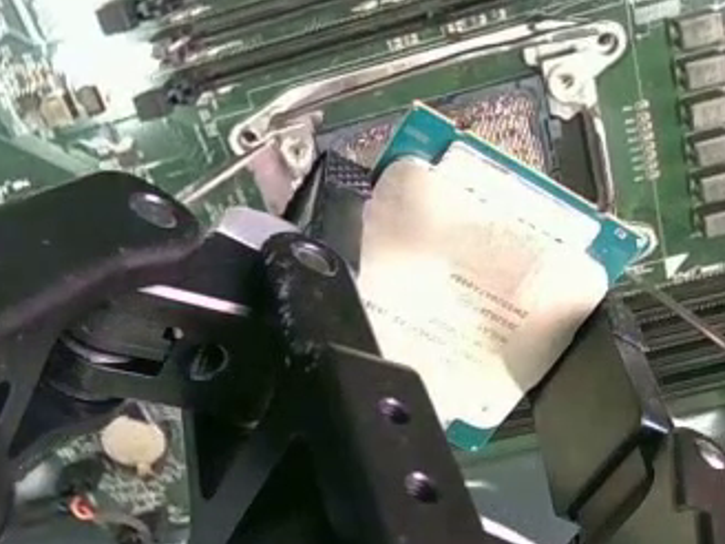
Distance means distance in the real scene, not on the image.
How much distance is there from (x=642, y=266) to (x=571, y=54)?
65mm

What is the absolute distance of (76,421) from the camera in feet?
0.331

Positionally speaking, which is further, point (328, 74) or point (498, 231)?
point (328, 74)

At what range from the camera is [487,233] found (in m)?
0.143

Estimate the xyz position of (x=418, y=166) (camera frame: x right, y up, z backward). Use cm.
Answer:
(0.9, 1.6, -13.9)

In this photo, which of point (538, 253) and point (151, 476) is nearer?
point (538, 253)

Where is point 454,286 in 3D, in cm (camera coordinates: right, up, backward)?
(1.6, -0.3, -14.7)

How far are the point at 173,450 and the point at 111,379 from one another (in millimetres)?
183

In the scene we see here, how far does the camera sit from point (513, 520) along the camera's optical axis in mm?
257

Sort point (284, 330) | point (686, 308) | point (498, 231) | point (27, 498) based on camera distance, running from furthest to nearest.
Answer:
point (27, 498), point (686, 308), point (498, 231), point (284, 330)

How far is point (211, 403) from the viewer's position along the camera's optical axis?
0.111m

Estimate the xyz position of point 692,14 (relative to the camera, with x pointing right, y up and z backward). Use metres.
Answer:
(0.081, 0.063, -0.213)

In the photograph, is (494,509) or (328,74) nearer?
(328,74)

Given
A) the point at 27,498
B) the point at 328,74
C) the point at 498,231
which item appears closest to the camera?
the point at 498,231

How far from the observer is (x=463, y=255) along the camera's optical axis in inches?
5.69

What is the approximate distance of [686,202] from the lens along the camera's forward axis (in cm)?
23.5

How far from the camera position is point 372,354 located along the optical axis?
0.331 ft

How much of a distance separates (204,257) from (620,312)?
74 mm

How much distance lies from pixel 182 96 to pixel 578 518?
0.480 ft

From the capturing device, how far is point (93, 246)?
9.7 cm

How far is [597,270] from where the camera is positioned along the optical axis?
14.5cm

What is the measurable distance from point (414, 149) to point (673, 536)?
0.070 meters

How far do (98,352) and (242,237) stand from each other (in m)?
0.029
